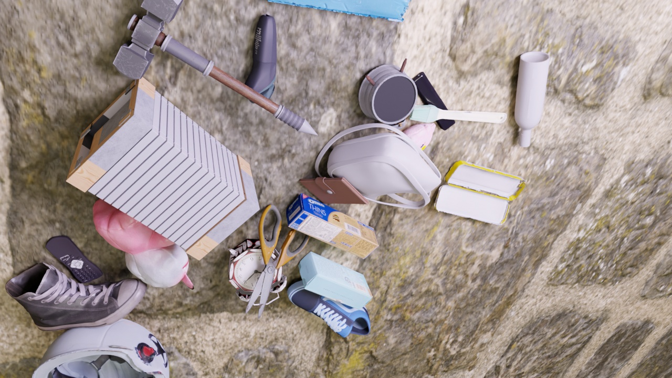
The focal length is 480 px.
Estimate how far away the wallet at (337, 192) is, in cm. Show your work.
Edges: (298, 180), (368, 203)
Real span across the view ≈ 14.2 cm
Span in pixels = sqrt((368 - 298)^2 + (203 - 180)^2) = 74 px
Depth = focal length * real span / span in pixels = 480 * 14.2 / 74 = 92.1 cm
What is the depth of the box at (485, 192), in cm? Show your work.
Edges: (445, 175), (518, 195)
Real span across the view ≈ 17.0 cm
Span in pixels = sqrt((518 - 445)^2 + (195 - 175)^2) = 76 px
Depth = focal length * real span / span in pixels = 480 * 17.0 / 76 = 107.4 cm
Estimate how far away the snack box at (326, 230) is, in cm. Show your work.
Edges: (288, 206), (376, 248)
Real span across the view ≈ 20.4 cm
Span in pixels = sqrt((376 - 288)^2 + (248 - 206)^2) = 98 px
Depth = focal length * real span / span in pixels = 480 * 20.4 / 98 = 99.9 cm
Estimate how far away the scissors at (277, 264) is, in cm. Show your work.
Edges: (295, 231), (245, 311)
Real span across the view ≈ 19.0 cm
Span in pixels = sqrt((295 - 245)^2 + (311 - 231)^2) = 94 px
Depth = focal length * real span / span in pixels = 480 * 19.0 / 94 = 97.0 cm
